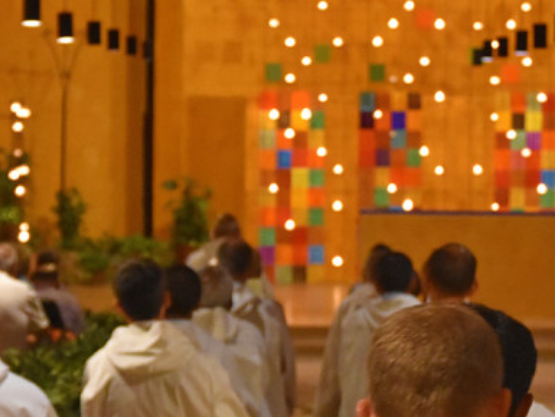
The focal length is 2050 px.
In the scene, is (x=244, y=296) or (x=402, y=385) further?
(x=244, y=296)

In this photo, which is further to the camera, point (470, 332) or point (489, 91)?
point (489, 91)

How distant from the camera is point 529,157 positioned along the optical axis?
103 feet

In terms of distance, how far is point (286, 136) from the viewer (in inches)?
1242

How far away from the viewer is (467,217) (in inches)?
1069

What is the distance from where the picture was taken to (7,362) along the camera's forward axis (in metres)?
11.0

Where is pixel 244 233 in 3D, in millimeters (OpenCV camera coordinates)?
(-500, 370, 31011)

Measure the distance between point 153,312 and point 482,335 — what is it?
21.8 feet

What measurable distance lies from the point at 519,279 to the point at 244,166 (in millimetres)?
5798

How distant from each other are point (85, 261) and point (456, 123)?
9337mm

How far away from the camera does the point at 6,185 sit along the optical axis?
2542cm

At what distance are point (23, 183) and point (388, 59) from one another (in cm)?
758

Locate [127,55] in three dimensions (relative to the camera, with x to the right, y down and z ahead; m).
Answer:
(-2.13, -2.17, 29.41)

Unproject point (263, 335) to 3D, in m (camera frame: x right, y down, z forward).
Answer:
(-0.10, 0.92, 14.81)

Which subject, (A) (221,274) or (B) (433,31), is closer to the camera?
(A) (221,274)

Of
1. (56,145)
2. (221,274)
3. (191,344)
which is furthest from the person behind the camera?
(56,145)

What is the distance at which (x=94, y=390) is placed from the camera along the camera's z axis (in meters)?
10.2

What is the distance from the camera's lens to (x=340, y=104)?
31508 mm

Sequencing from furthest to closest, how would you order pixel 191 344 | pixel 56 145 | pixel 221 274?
pixel 56 145, pixel 221 274, pixel 191 344

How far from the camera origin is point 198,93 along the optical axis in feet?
104

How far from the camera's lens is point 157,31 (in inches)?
1227

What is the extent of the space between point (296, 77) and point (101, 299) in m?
9.00

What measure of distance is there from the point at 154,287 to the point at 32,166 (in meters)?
16.8
